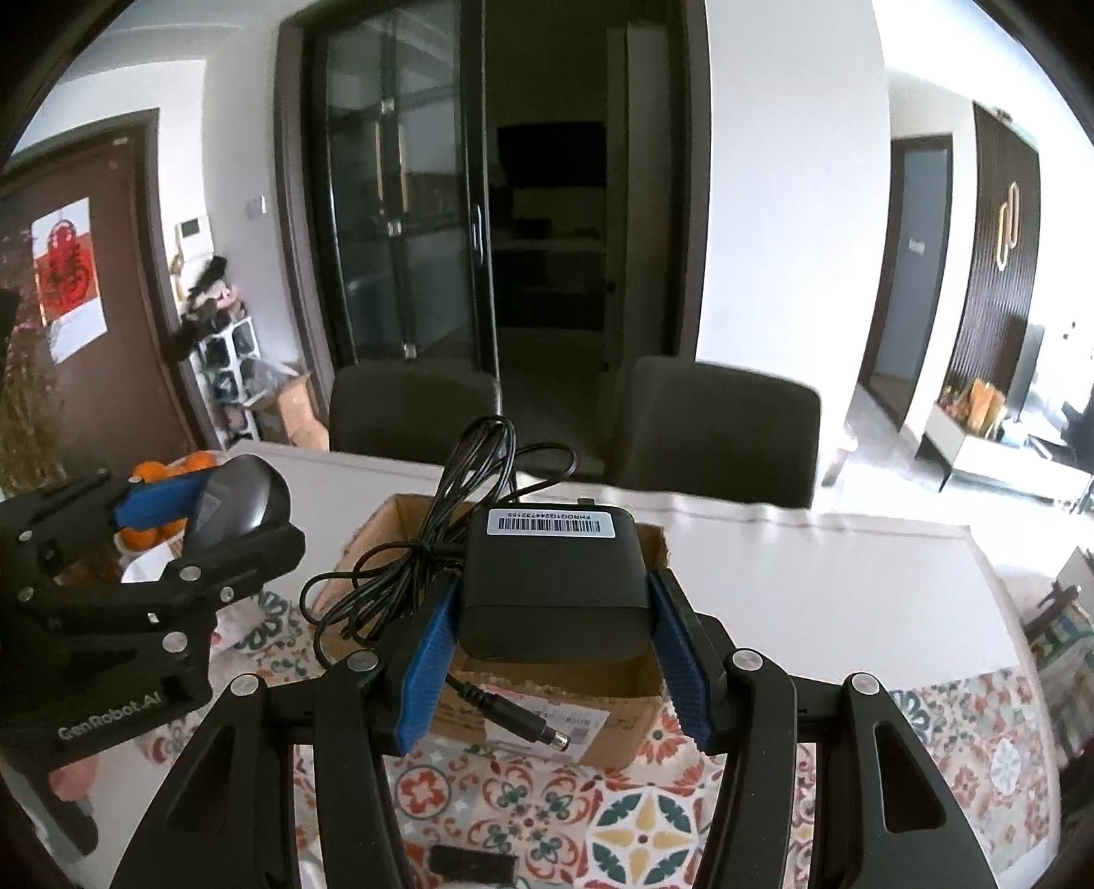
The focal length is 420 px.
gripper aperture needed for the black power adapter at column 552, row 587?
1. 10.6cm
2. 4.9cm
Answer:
2
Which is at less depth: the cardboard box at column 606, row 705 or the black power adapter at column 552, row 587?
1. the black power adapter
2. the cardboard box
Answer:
1
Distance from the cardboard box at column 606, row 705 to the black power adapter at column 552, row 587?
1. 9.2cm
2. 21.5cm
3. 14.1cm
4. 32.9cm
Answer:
3
